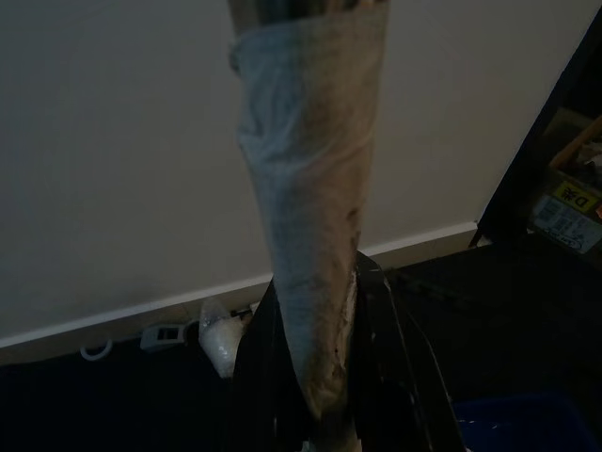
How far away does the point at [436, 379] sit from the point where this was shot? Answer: 0.062 meters, roughly.
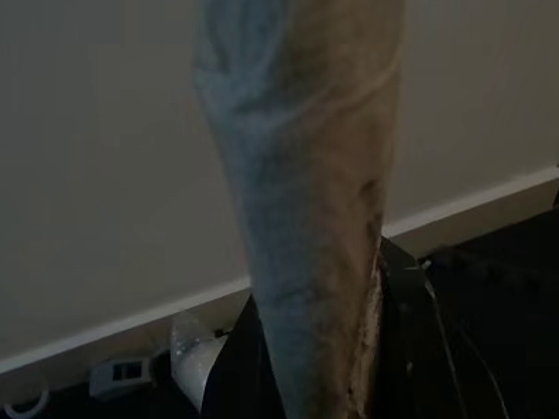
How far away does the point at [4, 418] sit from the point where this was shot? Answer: 0.689 meters, roughly.
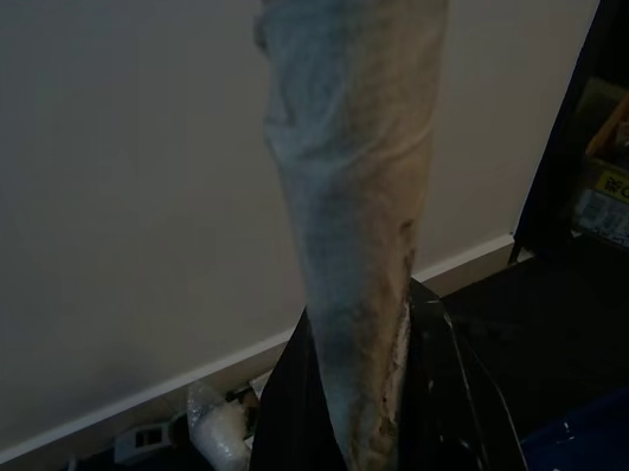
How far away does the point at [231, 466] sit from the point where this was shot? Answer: 0.614 meters, roughly.
